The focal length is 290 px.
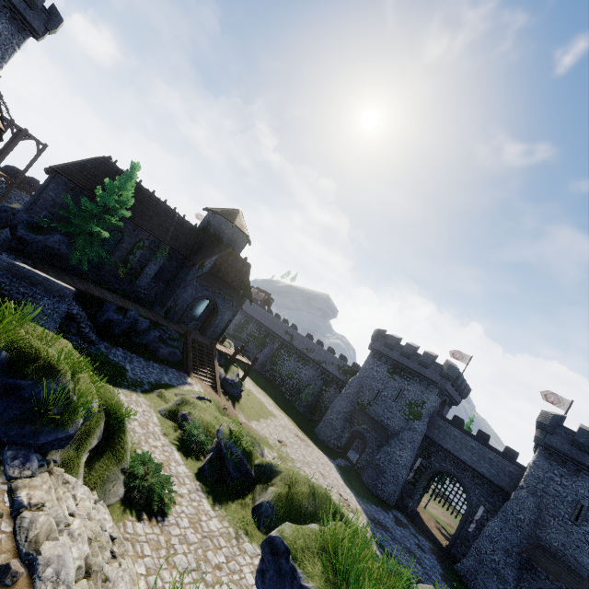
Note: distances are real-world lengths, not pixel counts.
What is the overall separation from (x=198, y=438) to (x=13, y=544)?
10.0m

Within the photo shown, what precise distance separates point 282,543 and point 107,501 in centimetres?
651

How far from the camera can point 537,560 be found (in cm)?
2430

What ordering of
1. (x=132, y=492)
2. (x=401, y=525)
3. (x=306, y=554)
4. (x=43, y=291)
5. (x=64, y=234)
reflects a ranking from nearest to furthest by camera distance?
(x=306, y=554), (x=132, y=492), (x=43, y=291), (x=64, y=234), (x=401, y=525)

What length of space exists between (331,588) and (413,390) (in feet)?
120

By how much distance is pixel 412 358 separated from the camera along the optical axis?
3784 cm

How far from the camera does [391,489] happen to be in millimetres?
32875

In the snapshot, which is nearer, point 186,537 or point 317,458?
point 186,537

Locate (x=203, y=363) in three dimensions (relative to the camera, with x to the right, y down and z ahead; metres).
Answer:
(-8.05, 6.17, 26.14)

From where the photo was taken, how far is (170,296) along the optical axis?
28.8 metres

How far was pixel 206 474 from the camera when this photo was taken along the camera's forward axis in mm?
12391

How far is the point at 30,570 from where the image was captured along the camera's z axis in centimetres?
429

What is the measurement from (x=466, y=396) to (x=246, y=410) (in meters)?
31.3

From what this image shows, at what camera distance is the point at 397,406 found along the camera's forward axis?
36719 mm

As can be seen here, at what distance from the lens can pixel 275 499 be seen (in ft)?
39.8

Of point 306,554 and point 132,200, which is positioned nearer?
point 306,554

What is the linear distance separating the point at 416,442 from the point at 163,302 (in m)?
32.1

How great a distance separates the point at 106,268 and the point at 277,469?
2238 centimetres

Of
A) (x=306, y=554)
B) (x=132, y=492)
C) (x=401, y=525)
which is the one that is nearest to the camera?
(x=306, y=554)

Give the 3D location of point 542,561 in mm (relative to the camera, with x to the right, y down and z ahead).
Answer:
(20384, 21972, 24203)

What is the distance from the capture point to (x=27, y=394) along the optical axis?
6160mm

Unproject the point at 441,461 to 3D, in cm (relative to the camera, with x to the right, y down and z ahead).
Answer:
(1712, 1948, 3434)

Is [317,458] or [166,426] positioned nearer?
[166,426]
